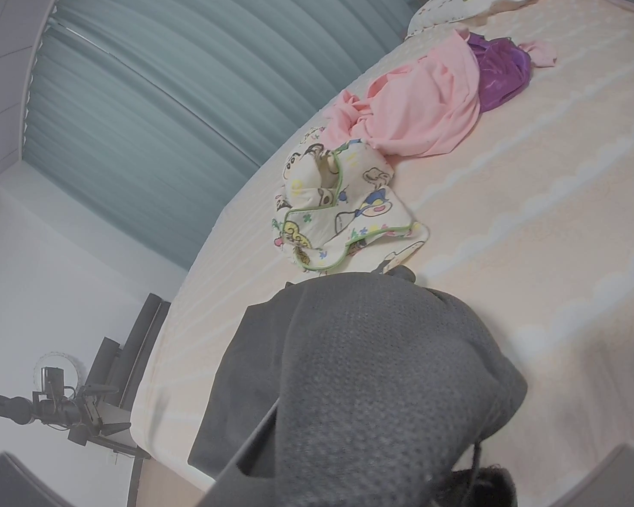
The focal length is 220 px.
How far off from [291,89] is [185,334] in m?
1.537

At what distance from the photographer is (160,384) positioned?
46.2 centimetres

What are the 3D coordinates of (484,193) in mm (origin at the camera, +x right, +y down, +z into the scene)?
(134, -51, 154)

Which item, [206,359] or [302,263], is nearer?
[302,263]

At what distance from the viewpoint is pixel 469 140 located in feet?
0.647

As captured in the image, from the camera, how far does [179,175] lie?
66.05 inches

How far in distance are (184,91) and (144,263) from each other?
179.5 centimetres

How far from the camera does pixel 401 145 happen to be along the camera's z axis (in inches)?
9.33

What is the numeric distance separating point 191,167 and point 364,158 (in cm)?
187.8

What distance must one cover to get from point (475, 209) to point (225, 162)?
1834 mm

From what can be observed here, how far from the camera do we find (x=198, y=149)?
1548mm

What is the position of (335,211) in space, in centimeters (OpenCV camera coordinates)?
(1.8, -3.9, 20.9)

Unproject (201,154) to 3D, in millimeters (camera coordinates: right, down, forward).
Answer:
(-892, -797, 1573)

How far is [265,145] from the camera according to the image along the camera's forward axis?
156.6 centimetres

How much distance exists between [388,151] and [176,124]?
1.830 metres

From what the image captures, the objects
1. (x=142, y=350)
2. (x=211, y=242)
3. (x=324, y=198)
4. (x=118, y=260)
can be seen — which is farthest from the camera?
(x=118, y=260)

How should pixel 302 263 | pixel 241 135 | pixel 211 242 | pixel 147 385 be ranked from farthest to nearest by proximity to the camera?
pixel 241 135 > pixel 211 242 > pixel 147 385 > pixel 302 263

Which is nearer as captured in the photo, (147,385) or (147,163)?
(147,385)

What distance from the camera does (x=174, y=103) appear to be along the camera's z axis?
4.219 feet

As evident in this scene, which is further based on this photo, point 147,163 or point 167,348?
point 147,163

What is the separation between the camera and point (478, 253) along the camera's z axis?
0.132 m

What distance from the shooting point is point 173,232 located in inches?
81.43

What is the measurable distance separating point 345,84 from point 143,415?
1915mm
